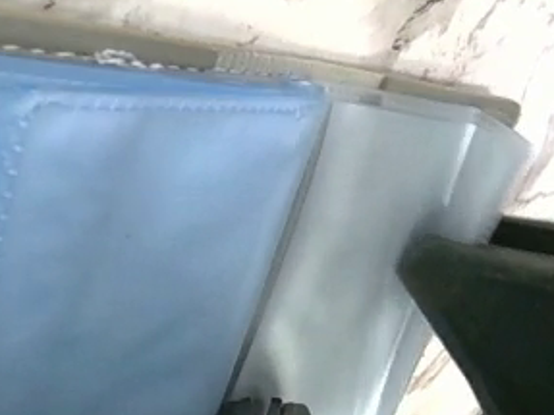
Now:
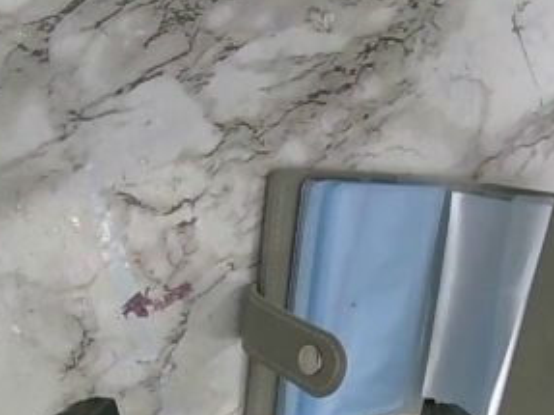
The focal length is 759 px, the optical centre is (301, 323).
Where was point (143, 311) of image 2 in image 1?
out of view
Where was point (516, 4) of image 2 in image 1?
out of view
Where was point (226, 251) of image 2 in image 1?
out of view
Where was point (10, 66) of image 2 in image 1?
out of view
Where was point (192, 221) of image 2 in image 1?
out of view
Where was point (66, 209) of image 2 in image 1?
out of view
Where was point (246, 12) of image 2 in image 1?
out of view
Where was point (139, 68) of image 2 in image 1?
out of view
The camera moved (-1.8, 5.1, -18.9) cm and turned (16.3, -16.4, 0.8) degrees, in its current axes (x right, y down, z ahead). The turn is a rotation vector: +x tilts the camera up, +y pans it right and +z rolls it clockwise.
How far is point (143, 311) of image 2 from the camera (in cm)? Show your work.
Match in image 1: out of view, so can't triangulate
Estimated depth ≈ 25.1 cm
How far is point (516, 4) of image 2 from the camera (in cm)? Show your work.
Match in image 1: out of view, so can't triangulate
Estimated depth ≈ 30.8 cm
